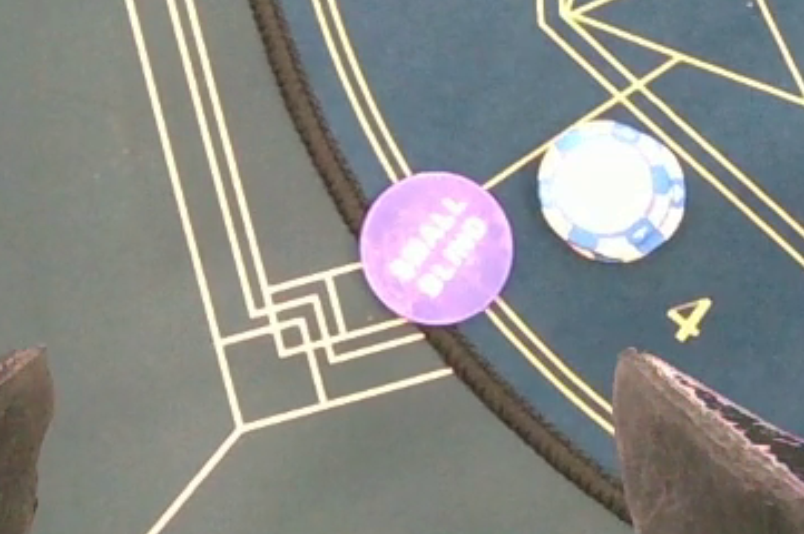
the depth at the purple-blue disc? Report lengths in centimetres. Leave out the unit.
29.6

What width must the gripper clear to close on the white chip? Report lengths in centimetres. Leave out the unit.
4.6

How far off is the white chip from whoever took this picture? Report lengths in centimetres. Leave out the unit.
29.0

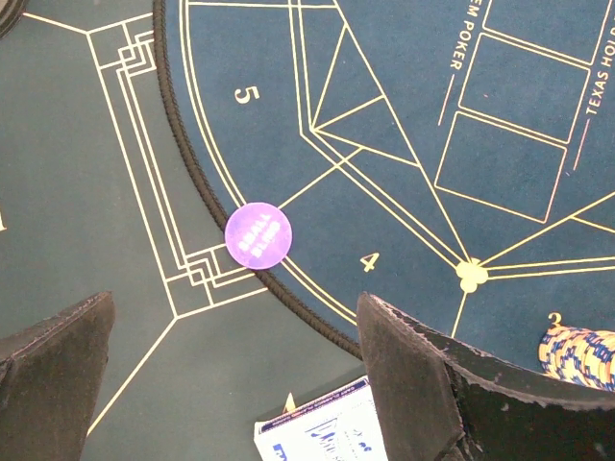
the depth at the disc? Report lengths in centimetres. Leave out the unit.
29.2

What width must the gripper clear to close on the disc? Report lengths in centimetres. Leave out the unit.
4.8

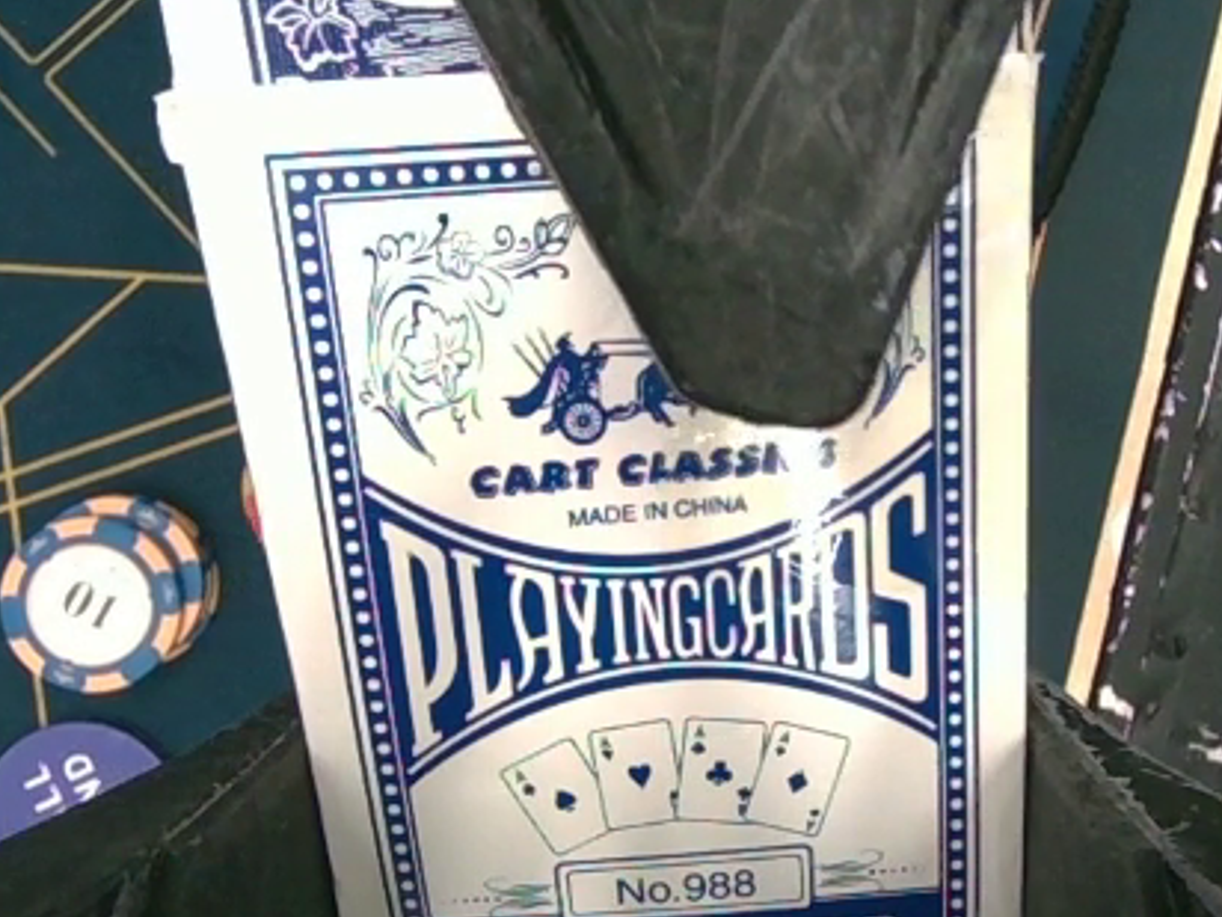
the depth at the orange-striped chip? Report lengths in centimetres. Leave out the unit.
28.6

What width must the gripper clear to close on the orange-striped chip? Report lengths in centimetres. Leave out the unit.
4.1

